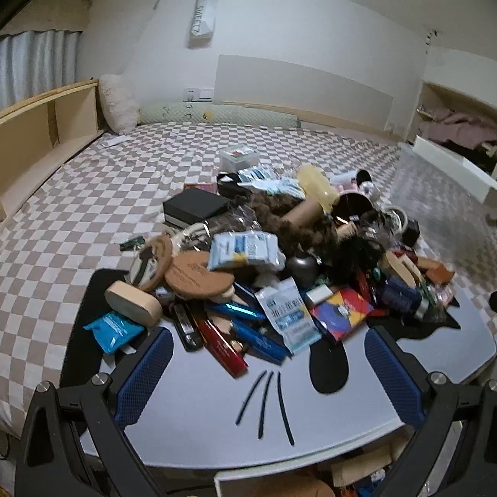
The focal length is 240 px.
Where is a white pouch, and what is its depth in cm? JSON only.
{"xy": [290, 314], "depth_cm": 31.6}
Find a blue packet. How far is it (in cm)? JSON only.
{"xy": [112, 329], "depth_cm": 24.8}
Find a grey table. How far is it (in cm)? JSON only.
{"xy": [200, 405], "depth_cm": 22.4}
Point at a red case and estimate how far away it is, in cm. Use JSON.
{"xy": [223, 346], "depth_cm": 27.4}
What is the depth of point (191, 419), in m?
0.209
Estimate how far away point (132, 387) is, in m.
0.067
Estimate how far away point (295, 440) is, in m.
0.209
